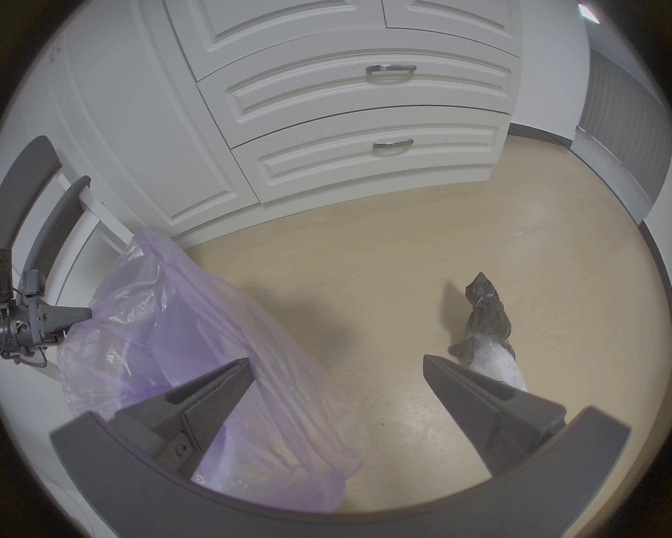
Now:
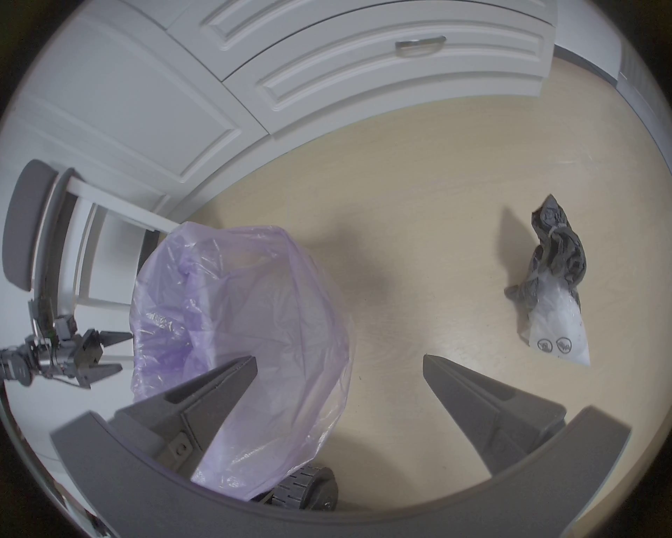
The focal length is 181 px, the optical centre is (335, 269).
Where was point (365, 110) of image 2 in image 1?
[342, 195]
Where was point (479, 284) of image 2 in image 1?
[426, 345]
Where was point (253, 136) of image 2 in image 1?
[246, 201]
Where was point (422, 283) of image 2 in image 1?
[378, 345]
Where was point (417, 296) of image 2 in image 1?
[374, 355]
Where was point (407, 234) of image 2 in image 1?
[367, 304]
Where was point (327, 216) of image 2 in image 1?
[302, 284]
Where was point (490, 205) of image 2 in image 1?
[436, 280]
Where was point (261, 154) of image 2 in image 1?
[249, 217]
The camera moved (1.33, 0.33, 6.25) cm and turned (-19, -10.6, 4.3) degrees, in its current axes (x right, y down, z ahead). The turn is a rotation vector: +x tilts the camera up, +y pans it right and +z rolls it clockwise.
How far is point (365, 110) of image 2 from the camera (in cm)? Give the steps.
In image 1: (342, 195)
Lens distortion: too large to triangulate
Depth by eye ≈ 35.7 cm
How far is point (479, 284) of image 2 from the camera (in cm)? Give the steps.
In image 1: (426, 345)
Lens distortion: too large to triangulate
Depth by eye ≈ 23.2 cm
